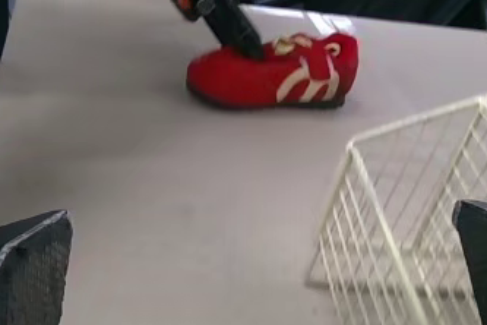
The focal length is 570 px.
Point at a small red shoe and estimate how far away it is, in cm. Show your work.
Pixel: (306, 72)
Edge pixels: (187, 73), (355, 69)
Apparent span = √((355 - 187)² + (73 - 69)²) = 168 px
Physical span ≈ 14.7 cm
Depth = focal length × physical span / apparent span = 570 × 14.7 / 168 = 49.9 cm
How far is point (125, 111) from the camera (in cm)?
47.0
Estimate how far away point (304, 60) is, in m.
0.494
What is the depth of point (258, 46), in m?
0.493
